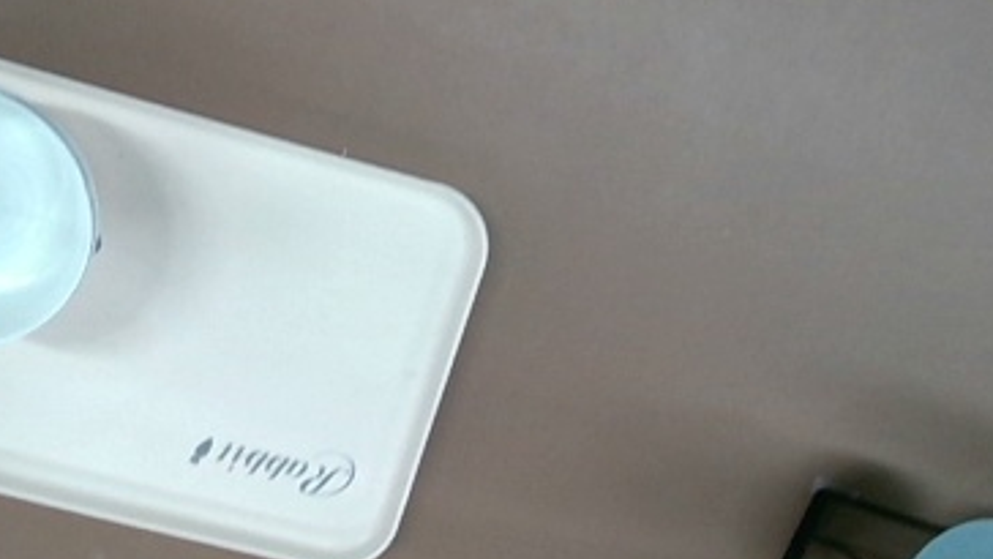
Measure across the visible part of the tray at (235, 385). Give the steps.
Physical span ≈ 22.3 cm
Edge pixels: (85, 513), (198, 117)
Apparent span = √((198 - 85)² + (513 - 117)²) = 412 px
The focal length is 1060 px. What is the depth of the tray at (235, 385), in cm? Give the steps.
Depth = focal length · physical span / apparent span = 1060 · 22.3 / 412 = 57.4 cm
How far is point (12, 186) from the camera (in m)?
0.51
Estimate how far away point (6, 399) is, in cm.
55.0
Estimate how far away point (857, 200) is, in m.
0.55
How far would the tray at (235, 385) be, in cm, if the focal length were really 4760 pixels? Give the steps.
Depth = focal length · physical span / apparent span = 4760 · 22.3 / 412 = 257.6 cm
